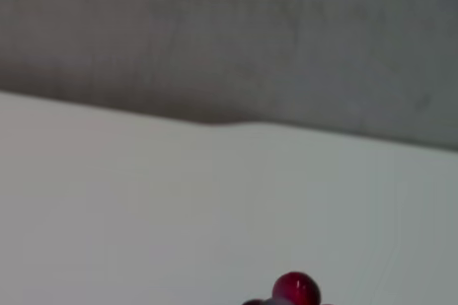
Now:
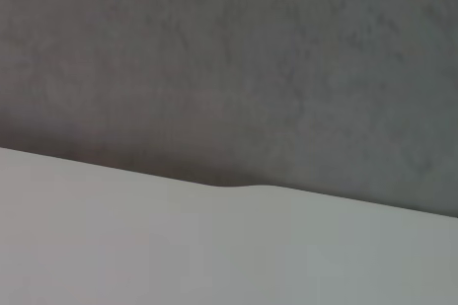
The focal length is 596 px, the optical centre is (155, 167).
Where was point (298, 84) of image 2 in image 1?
[292, 15]
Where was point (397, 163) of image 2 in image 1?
[393, 97]
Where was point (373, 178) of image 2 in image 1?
[368, 113]
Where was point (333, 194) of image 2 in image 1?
[327, 131]
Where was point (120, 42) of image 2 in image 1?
out of view
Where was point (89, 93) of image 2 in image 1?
[73, 30]
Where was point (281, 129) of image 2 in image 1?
[274, 64]
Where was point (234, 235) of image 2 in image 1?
[225, 175]
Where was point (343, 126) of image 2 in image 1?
[338, 60]
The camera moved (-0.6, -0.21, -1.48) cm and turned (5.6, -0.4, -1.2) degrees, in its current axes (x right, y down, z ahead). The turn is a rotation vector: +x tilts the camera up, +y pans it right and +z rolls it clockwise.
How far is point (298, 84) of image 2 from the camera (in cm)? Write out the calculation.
Match in image 1: (292, 15)
Lens distortion: small
With the camera's turn undone = (292, 15) rotated by (-5.6, 0.4, 1.2) degrees = (296, 78)
Shift in y = 78 - 84 = -6 px, too small to triangulate
Depth by eye ≈ 51.1 cm
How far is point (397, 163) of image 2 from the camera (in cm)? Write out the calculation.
Match in image 1: (393, 97)
Lens distortion: small
With the camera's turn undone = (393, 97) rotated by (-5.6, 0.4, 1.2) degrees = (397, 160)
Shift in y = 160 - 163 = -3 px, too small to triangulate
Depth by eye ≈ 52.0 cm
